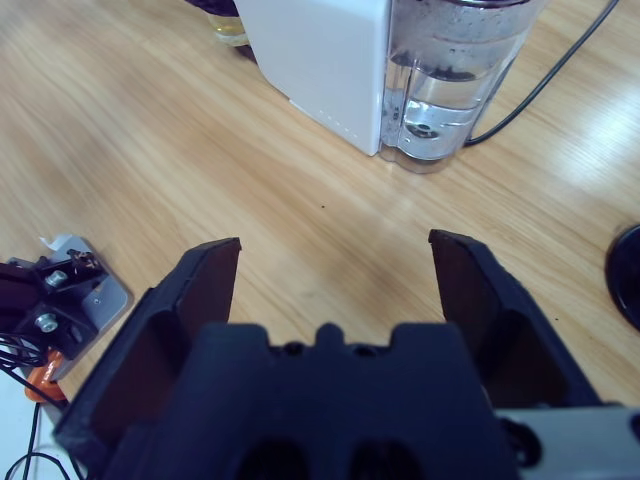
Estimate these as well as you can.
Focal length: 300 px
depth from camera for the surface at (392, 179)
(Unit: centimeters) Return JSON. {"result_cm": 30.5}
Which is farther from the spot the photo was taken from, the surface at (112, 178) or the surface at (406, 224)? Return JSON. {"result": "surface at (112, 178)"}
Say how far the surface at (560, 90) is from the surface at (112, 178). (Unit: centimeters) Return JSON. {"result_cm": 50.8}
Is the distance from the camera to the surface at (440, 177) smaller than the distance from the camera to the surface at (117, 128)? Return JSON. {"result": true}
